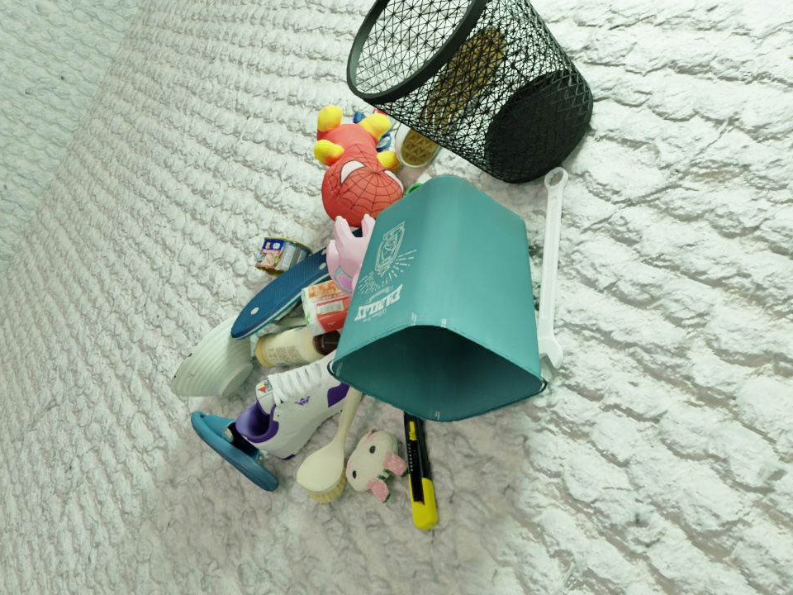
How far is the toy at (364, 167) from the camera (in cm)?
117.0
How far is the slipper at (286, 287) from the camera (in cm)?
120.5
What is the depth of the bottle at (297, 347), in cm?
117.9
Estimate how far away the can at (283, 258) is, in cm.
131.5
